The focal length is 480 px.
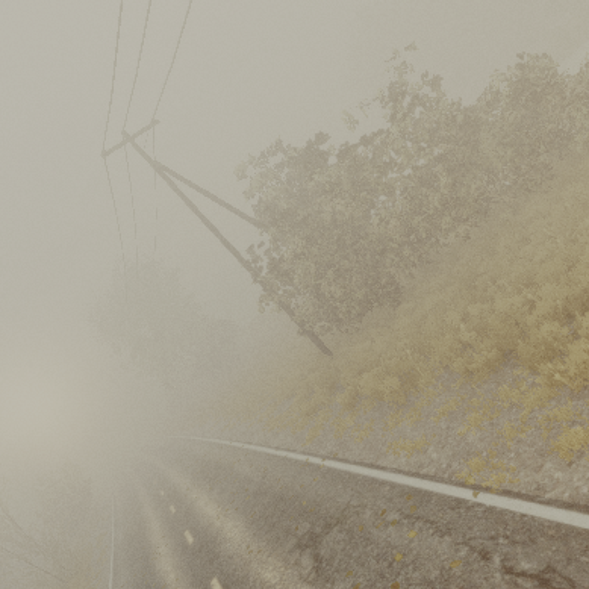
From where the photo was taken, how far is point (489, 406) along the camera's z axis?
28.1 ft

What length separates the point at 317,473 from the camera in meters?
11.2

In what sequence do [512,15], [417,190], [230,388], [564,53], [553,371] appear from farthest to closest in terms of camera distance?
[512,15] > [564,53] > [230,388] > [417,190] > [553,371]

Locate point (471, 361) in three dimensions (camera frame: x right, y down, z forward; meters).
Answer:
(3.39, 1.35, 10.08)

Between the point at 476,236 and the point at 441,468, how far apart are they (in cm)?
1022

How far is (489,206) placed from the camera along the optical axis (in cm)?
1822

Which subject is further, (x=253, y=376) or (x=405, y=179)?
(x=253, y=376)

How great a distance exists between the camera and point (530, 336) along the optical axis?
29.0 feet

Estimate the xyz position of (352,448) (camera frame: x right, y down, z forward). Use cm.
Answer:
(125, 357, 1123)

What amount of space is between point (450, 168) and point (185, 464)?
18848mm

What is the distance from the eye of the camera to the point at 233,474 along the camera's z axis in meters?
16.2

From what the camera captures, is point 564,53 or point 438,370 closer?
point 438,370

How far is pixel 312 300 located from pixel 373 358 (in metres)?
6.27

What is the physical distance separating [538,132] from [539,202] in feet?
7.02

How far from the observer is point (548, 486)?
243 inches

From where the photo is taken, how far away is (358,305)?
16686 millimetres

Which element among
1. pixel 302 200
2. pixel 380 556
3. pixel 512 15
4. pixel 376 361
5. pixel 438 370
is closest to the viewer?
pixel 380 556

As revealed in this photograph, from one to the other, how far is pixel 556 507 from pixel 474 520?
1034 millimetres

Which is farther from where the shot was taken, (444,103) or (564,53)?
(564,53)

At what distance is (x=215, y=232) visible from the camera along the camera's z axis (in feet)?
63.2

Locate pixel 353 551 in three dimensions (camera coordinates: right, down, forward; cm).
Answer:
(88, 404, 756)
